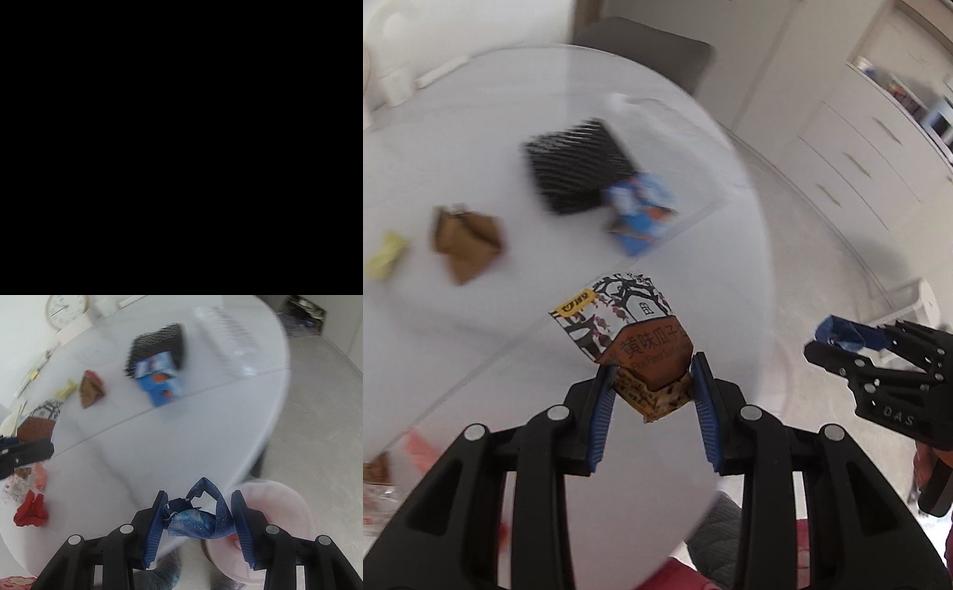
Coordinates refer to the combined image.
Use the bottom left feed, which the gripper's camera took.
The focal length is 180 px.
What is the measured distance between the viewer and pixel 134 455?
0.24 metres

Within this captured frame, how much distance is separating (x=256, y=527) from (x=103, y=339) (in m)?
0.62

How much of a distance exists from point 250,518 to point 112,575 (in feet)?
0.23

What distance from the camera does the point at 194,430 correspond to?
227 mm

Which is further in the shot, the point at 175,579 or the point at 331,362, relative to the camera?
the point at 331,362

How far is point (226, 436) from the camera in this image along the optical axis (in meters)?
0.21

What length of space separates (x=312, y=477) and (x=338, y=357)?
1241 millimetres

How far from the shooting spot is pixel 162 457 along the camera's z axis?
0.22m

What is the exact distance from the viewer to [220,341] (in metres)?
0.22

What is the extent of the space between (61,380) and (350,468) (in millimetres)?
1415

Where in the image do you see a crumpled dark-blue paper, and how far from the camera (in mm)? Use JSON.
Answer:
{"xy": [199, 515], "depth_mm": 97}

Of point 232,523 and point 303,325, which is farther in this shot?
point 303,325

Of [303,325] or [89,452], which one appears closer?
[89,452]

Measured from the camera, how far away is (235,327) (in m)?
0.22

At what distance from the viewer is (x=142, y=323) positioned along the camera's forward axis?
1.430ft

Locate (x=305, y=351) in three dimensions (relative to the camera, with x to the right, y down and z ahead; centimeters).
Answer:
(103.9, -80.8, 113.7)

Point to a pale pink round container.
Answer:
(275,521)

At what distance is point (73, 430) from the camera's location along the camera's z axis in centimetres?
30.7

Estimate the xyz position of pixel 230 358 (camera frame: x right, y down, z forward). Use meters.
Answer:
(0.060, -0.109, 0.207)
